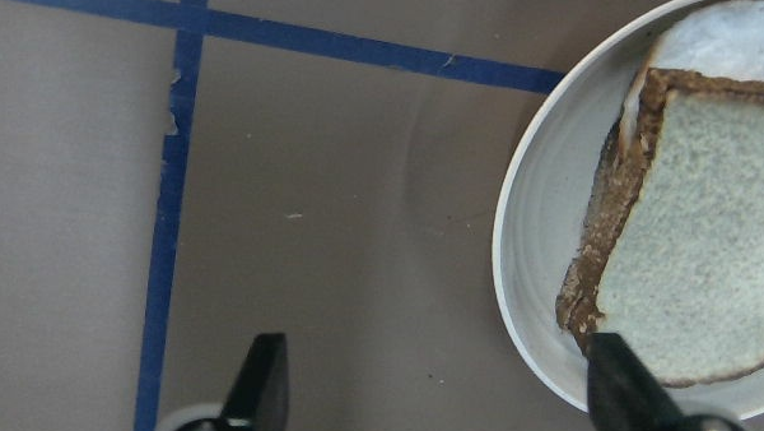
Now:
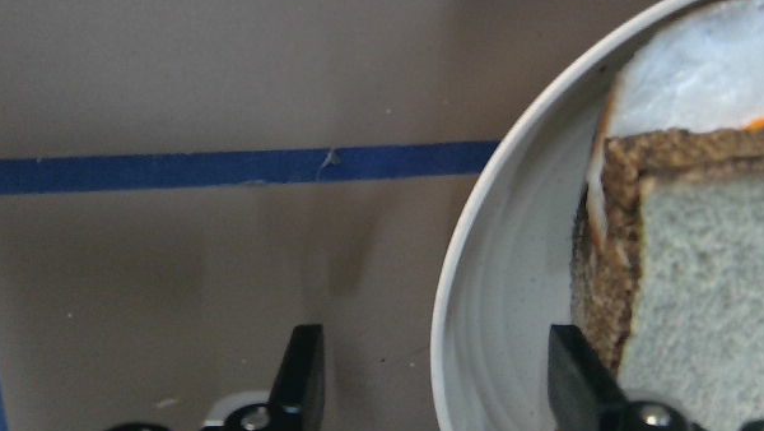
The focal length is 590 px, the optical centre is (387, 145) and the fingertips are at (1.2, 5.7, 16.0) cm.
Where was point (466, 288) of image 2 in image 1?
[523, 173]
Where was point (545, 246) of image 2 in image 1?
[580, 155]
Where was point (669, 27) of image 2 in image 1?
[699, 10]
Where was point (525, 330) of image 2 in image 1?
[553, 214]
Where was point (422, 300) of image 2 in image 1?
[487, 178]
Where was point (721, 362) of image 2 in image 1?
[689, 239]
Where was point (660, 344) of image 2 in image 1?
[654, 214]
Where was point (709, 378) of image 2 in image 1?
[680, 248]
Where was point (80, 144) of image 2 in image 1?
[289, 16]
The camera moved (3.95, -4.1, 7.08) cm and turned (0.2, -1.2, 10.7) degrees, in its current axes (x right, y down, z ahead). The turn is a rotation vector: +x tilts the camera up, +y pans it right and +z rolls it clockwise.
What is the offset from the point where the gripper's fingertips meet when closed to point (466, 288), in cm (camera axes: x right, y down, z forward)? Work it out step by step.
In image 1: (523, 173)
Lens distortion: small
Without the rotation = (523, 173) rotated by (-0.2, 1.2, -10.7) degrees = (539, 148)
Shift in y = 148 - 288 = -140 px
Pixels from centre = 148 - 145 = 3 px
Depth = (focal length * move down - pixels from centre * move ahead) / shift = (590 * (-4.1) - 3 * 7.08) / (-140) = (-2419 - 21.24) / (-140) = -2440.24 / (-140) = 17.4 cm
Right of the camera = (x - centre x) * depth / focal length = (466 - 387) * 17.4 / 590 = 2.3 cm
Down from the camera = (y - centre y) * depth / focal length = (288 - 145) * 17.4 / 590 = 4.2 cm
From the fingertips = (right, down, depth) - fingertips = (2.3, 4.2, 17.4) - (1.2, 5.7, 16.0) = (1.1, -1.5, 1.4) cm
Would the fingertips close on that exact spot? no
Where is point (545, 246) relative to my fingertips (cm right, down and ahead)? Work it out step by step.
In image 1: (580, 155)
Lens distortion: small
Without the rotation = (580, 155) rotated by (-0.2, 1.2, -10.7) degrees = (592, 120)
Shift in y = 120 - 246 = -126 px
Pixels from centre = 120 - 145 = -25 px
Depth = (focal length * move down - pixels from centre * move ahead) / shift = (590 * (-4.1) - (-25) * 7.08) / (-126) = (-2419 - (-177)) / (-126) = -2242 / (-126) = 17.8 cm
Right of the camera = (x - centre x) * depth / focal length = (545 - 387) * 17.8 / 590 = 4.8 cm
Down from the camera = (y - centre y) * depth / focal length = (246 - 145) * 17.8 / 590 = 3.0 cm
From the fingertips = (right, down, depth) - fingertips = (4.8, 3.0, 17.8) - (1.2, 5.7, 16.0) = (3.6, -2.7, 1.8) cm
Would the fingertips close on that exact spot? no
